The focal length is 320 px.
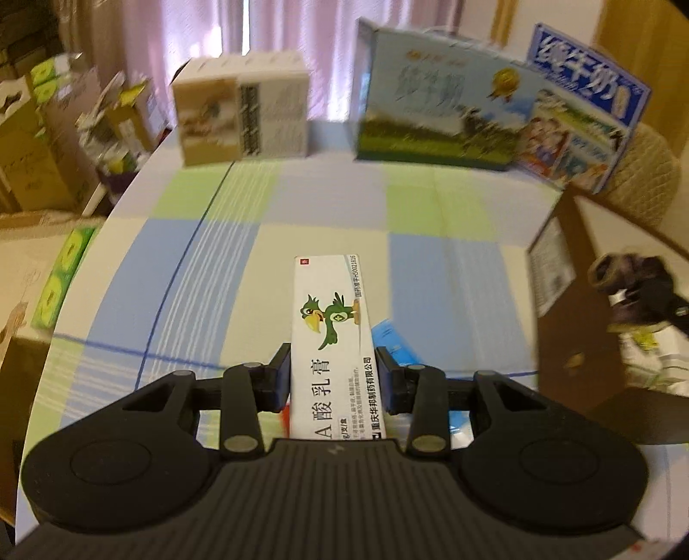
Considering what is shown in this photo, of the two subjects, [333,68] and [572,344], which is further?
[333,68]

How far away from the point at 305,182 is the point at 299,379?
335mm

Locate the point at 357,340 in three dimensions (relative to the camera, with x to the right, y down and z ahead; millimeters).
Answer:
(9, 27, 134)

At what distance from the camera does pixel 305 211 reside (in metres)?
0.38

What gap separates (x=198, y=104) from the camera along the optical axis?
34.4 centimetres

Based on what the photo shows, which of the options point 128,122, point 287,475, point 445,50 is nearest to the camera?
point 287,475

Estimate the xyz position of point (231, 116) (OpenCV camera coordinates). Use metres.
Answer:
(-0.136, -0.208, 0.369)

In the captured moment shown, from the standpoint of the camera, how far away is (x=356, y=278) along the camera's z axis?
15.9cm

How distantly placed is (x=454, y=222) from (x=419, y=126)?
150mm

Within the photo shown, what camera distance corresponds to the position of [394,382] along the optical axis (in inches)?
4.04

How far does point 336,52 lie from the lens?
110.6cm

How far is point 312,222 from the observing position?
36.6 cm

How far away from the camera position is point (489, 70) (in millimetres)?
342

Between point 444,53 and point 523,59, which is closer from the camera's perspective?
point 444,53

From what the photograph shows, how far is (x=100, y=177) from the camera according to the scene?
791mm

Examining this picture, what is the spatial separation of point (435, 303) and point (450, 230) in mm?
118

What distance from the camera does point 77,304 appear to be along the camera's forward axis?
26.3 cm

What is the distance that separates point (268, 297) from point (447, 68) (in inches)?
14.32

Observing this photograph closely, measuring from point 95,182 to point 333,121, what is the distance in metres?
0.90

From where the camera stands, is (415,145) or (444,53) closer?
(444,53)

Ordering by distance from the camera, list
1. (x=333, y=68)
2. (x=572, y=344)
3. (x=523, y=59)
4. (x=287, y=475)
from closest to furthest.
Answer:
(x=287, y=475)
(x=572, y=344)
(x=523, y=59)
(x=333, y=68)

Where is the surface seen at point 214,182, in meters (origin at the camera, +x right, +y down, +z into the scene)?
(-0.162, -0.123, 0.397)

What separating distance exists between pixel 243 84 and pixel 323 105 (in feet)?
3.58
